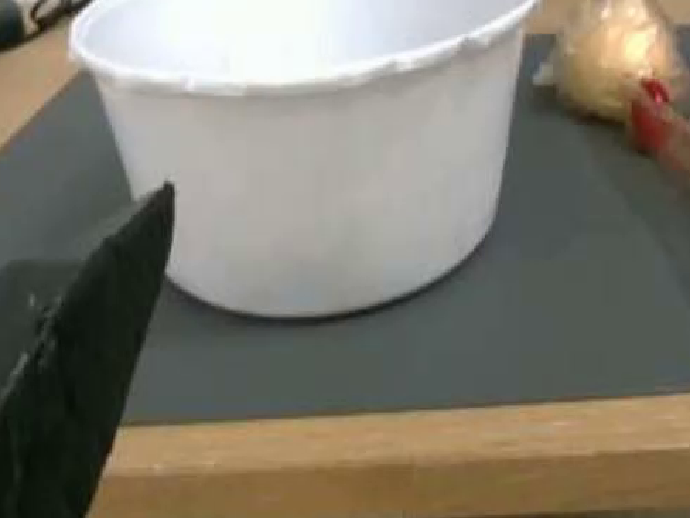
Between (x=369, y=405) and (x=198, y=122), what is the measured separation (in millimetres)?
111

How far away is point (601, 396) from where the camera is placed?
27.4 cm

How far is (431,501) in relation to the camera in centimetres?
27.2

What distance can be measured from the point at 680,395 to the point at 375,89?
0.151 m

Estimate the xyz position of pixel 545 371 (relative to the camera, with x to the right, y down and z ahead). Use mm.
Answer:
(85, 36, 290)

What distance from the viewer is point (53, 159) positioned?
492mm

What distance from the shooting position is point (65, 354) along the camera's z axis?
0.307 feet

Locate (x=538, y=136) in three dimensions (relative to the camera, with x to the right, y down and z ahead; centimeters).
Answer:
(13.0, -6.1, 45.4)

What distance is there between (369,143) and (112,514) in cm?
15.4

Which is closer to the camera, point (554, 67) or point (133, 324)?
point (133, 324)

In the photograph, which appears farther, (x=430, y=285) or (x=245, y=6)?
(x=245, y=6)

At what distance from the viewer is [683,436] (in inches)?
9.92

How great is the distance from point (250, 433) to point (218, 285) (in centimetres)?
6.1

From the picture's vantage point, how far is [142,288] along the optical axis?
0.117 m

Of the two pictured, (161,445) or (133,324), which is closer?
(133,324)

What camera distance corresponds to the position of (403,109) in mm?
281

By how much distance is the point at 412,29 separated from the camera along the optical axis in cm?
42.9

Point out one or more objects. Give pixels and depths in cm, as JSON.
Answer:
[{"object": "bowl", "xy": [314, 122], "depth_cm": 27.2}]
